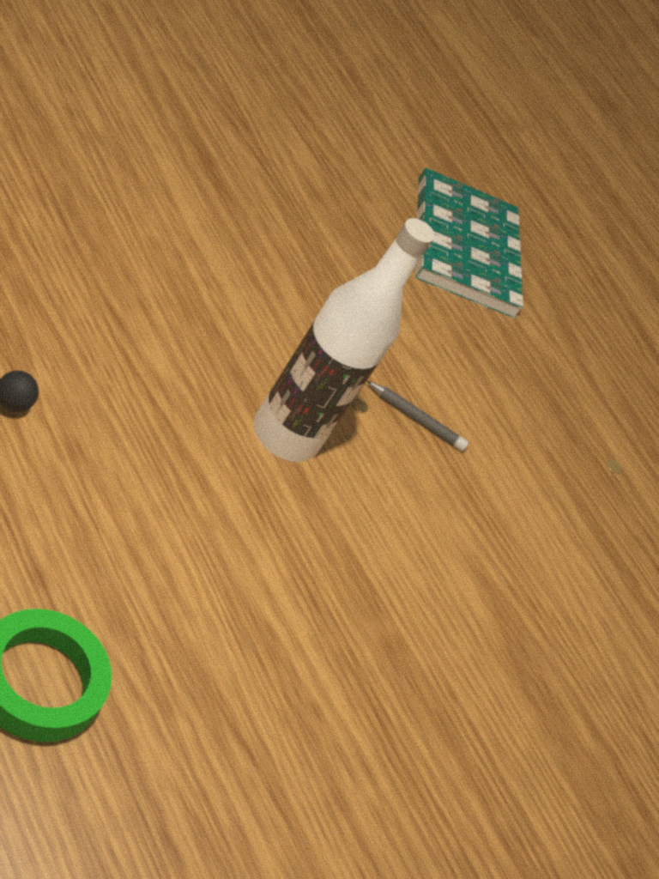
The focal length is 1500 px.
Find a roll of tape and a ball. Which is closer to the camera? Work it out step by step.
Roll of tape: pixel (83, 657), depth ~ 126.7 cm
Ball: pixel (18, 391), depth ~ 139.8 cm
Depths: 126.7 < 139.8
Answer: roll of tape
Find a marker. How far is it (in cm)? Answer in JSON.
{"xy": [420, 416], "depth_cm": 166.1}
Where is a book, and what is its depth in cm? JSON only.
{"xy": [470, 243], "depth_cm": 190.1}
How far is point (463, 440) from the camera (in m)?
1.663
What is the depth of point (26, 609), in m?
1.264
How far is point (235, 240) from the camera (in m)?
1.732
